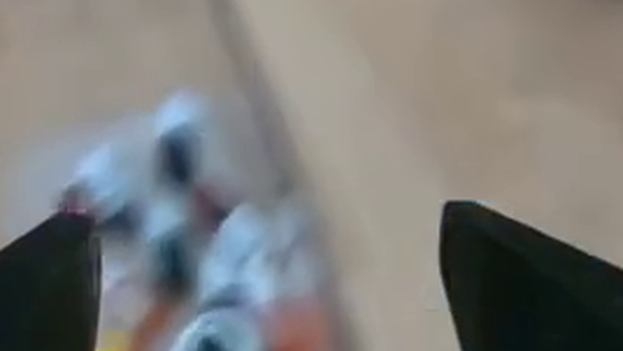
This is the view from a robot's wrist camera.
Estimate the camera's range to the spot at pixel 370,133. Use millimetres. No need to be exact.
Approximately 389 mm
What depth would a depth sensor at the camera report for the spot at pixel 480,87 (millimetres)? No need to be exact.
Approximately 397 mm
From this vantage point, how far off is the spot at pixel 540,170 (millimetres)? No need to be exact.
Approximately 376 mm
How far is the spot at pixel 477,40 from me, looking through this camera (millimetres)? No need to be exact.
Approximately 409 mm
